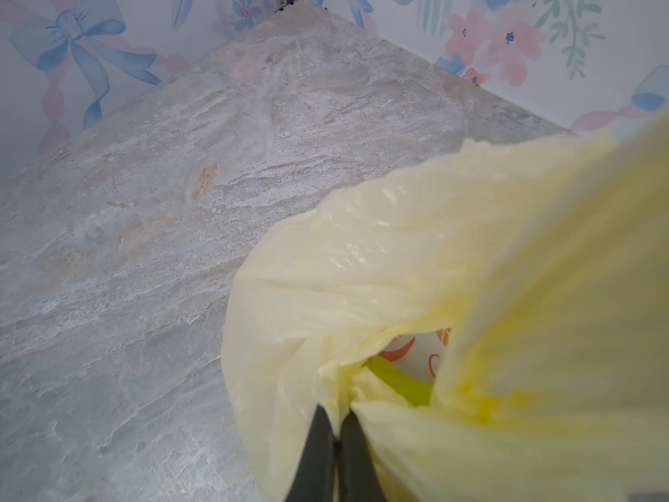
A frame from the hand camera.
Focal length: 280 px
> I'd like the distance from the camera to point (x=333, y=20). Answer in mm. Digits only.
537
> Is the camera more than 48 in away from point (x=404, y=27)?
no
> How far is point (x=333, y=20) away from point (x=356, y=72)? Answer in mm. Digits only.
153
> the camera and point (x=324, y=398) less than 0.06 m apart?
no
